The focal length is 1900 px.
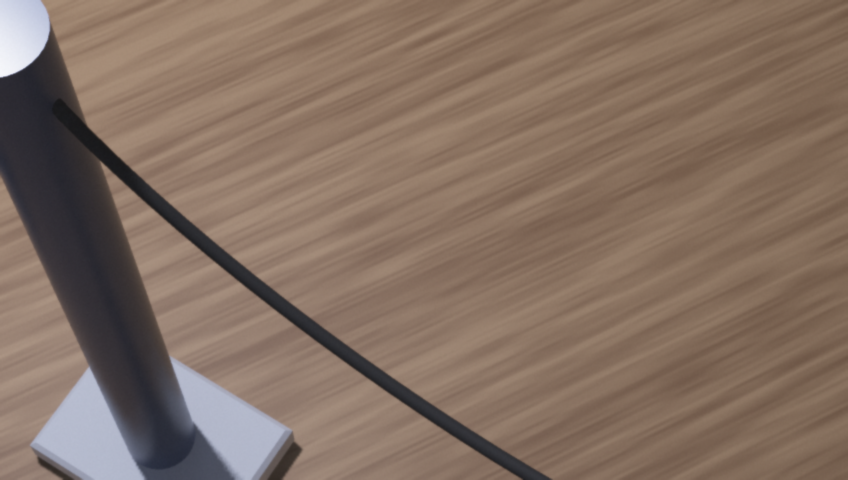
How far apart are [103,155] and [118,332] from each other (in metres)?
0.129

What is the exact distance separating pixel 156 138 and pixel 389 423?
0.165m

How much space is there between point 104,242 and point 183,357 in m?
0.217

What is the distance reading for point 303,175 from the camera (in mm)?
807

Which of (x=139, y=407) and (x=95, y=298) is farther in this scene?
(x=139, y=407)

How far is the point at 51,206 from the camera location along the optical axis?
1.729 feet

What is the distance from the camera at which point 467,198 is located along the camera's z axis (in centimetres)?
80.2

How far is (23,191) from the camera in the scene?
1.706 feet

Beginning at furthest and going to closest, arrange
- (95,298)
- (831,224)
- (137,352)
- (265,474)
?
(831,224), (265,474), (137,352), (95,298)

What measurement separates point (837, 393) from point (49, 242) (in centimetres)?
35.4

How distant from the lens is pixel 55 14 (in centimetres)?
84.3

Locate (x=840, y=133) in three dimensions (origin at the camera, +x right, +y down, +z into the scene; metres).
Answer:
(0.179, -0.046, 0.813)

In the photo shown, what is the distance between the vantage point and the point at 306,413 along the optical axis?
0.762 meters

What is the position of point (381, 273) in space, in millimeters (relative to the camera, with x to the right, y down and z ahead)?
(-18, 14, 788)

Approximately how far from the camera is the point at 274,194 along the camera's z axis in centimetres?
80.4

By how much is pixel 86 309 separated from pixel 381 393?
0.197m

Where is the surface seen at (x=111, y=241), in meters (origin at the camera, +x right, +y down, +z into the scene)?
(-0.093, 0.000, 0.565)

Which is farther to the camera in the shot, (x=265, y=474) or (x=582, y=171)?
(x=582, y=171)

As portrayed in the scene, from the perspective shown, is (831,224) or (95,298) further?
(831,224)

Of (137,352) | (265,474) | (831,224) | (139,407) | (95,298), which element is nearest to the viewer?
(95,298)

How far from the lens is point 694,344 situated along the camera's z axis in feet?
2.535

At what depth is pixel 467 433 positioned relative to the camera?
517mm

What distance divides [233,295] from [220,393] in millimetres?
51
